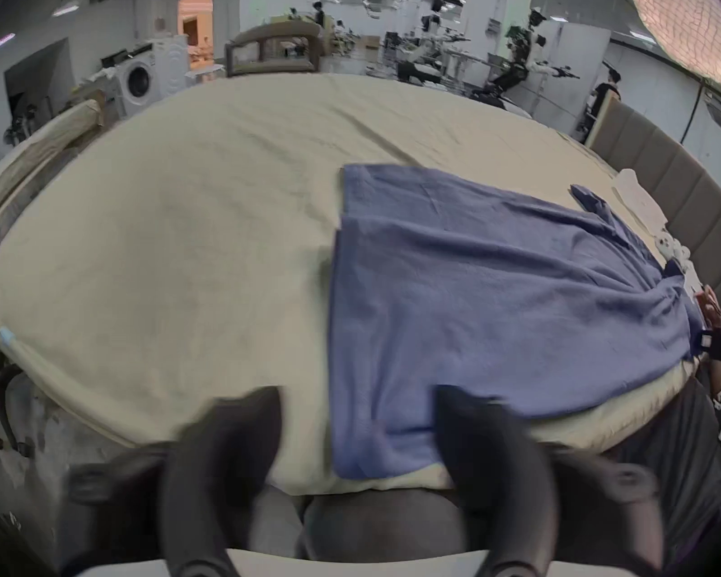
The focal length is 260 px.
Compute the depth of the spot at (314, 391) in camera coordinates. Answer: 14.8 cm
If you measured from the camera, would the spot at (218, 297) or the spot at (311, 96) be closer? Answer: the spot at (218, 297)
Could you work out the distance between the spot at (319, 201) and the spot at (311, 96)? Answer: 46.9 cm
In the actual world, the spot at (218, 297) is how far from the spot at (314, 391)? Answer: 10.1 cm
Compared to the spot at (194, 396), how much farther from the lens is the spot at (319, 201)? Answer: 11.9 cm
